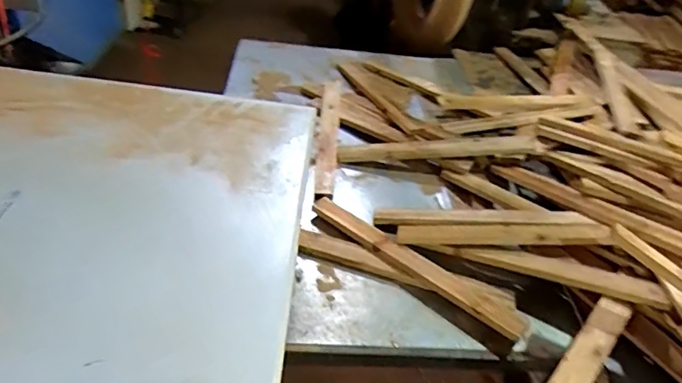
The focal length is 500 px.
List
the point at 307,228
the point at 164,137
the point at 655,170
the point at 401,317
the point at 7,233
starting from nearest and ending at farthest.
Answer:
1. the point at 7,233
2. the point at 164,137
3. the point at 401,317
4. the point at 307,228
5. the point at 655,170

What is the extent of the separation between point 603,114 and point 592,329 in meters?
0.89

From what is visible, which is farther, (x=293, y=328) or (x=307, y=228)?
(x=307, y=228)

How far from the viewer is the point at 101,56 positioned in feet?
8.42

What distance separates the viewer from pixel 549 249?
1.01 metres

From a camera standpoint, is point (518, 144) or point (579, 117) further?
point (579, 117)

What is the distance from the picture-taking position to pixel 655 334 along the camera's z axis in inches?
35.83

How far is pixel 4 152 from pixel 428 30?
1563 mm

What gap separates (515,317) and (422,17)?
4.501 ft

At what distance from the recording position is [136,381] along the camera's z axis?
1.712 feet

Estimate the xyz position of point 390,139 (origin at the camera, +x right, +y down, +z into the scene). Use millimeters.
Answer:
(131, -140, 1324)

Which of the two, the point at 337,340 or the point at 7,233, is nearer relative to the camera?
the point at 7,233

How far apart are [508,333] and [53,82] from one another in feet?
3.08

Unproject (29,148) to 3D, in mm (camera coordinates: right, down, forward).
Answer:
(-491, -68, 785)

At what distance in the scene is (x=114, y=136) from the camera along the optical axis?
2.710 feet

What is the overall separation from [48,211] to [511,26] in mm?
1878

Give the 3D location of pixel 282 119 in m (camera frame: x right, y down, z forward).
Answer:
(-0.110, -0.135, 0.936)

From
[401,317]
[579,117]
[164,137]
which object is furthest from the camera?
[579,117]

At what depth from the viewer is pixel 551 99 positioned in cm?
152.9

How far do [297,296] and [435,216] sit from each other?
356 millimetres

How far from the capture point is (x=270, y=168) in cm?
82.1

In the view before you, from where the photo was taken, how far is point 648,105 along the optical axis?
154.2cm

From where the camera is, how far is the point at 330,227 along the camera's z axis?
1.07 meters
